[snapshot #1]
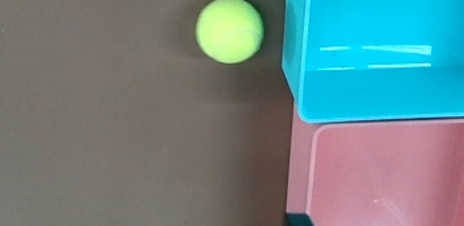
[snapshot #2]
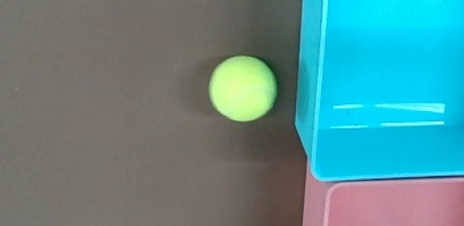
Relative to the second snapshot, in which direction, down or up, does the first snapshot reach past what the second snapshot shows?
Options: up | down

down

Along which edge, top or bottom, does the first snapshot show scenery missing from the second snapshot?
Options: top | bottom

bottom

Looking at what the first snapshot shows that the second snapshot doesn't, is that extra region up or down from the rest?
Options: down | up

down

